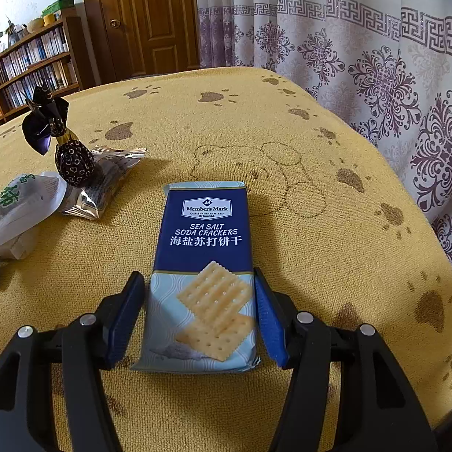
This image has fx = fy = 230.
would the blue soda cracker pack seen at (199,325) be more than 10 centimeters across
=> No.
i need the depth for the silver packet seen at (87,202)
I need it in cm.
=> 15.6 centimeters.
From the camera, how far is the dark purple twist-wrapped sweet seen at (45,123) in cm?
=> 11.0 centimeters.
